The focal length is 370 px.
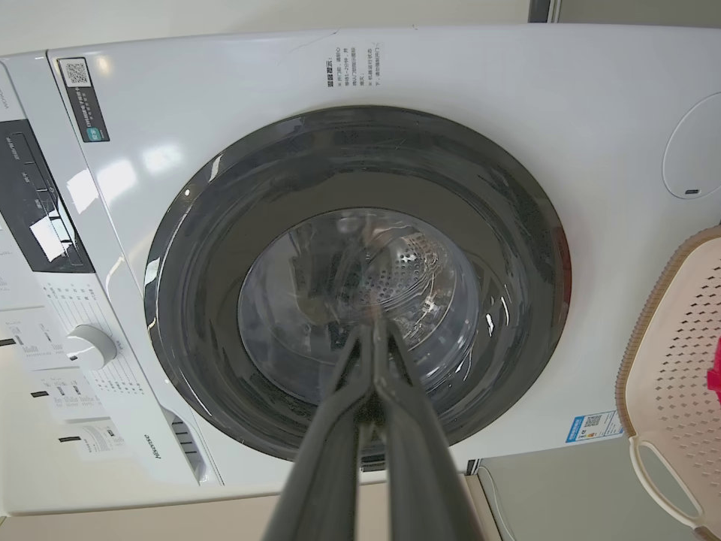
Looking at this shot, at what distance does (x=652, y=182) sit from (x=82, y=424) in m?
0.836

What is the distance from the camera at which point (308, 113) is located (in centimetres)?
31.5

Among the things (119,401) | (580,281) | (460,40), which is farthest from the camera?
(119,401)

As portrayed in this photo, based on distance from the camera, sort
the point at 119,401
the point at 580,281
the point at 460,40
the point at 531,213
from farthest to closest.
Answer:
the point at 119,401 → the point at 580,281 → the point at 531,213 → the point at 460,40

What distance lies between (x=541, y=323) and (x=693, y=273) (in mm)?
159

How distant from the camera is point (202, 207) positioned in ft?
1.127

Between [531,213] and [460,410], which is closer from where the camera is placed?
[531,213]

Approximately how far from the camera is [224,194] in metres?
0.339

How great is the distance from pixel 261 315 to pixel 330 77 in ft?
0.932

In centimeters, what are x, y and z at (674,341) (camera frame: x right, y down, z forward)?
(36.4, 8.2, 40.6)

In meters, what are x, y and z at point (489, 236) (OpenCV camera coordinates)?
(0.135, -0.036, 0.382)

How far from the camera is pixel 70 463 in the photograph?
2.059 feet

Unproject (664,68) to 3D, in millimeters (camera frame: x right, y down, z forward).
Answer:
(282, -188, 321)

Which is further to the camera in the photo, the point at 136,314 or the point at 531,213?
the point at 136,314

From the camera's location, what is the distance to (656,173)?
0.372 meters

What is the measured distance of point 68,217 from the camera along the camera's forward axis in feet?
1.242

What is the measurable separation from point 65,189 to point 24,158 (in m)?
0.044

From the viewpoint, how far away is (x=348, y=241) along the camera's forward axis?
0.452 metres

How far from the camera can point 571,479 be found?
0.814 metres

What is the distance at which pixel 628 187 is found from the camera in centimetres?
37.8

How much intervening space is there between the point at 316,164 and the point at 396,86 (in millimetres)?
98

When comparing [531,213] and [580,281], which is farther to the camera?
[580,281]

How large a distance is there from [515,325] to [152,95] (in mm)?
451
